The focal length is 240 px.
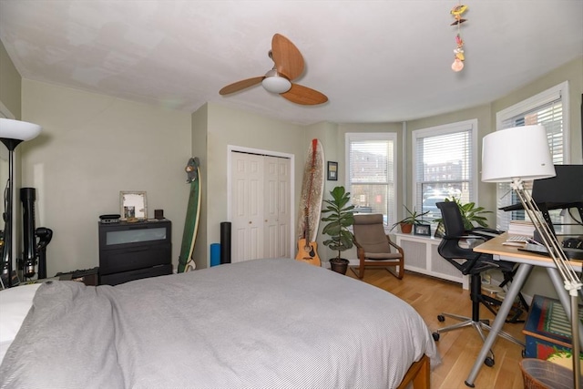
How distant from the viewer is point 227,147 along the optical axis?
3.46 m

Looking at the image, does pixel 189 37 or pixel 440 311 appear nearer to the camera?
pixel 189 37

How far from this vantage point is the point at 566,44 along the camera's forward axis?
2.00 meters

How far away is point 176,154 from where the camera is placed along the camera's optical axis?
142 inches

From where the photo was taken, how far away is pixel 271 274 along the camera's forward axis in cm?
181

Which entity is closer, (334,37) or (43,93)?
(334,37)

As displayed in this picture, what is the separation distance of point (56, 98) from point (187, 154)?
60.2 inches

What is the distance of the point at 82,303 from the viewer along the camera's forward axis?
115cm

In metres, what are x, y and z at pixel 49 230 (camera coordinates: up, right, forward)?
(-0.39, -2.65, 2.59)

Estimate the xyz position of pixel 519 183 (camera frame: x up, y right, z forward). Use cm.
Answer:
(5, 113, 117)

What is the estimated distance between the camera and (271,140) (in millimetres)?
3984

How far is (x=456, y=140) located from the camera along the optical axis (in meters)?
3.69

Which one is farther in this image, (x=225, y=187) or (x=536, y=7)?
(x=225, y=187)

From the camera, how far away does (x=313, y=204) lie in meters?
4.04

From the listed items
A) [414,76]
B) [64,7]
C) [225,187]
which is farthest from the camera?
[225,187]

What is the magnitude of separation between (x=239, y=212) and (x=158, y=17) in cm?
252

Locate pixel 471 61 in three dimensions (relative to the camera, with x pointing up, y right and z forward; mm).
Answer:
(1261, 1706, 2242)

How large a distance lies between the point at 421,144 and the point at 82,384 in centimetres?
464

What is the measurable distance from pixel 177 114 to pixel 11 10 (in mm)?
1987

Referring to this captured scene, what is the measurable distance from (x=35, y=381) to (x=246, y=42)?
2221 millimetres

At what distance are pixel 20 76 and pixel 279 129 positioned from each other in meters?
3.09

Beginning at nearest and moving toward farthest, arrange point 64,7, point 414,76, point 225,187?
point 64,7
point 414,76
point 225,187

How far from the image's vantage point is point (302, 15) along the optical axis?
1.65m
